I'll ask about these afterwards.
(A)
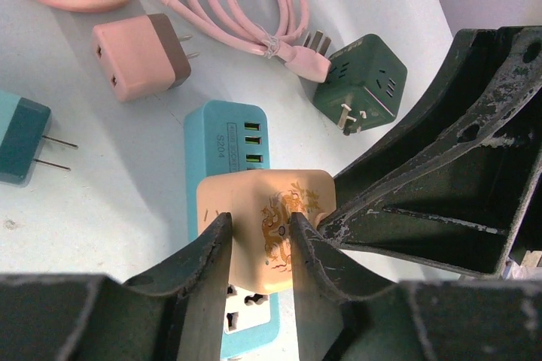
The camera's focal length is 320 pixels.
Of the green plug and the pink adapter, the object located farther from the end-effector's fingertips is the green plug.
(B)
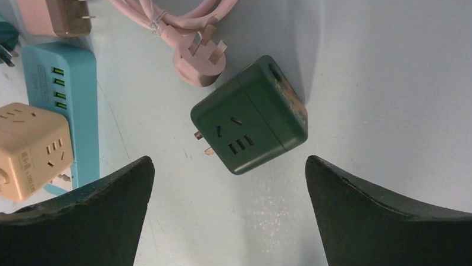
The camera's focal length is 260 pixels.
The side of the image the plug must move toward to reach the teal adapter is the left.
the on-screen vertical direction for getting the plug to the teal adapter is up
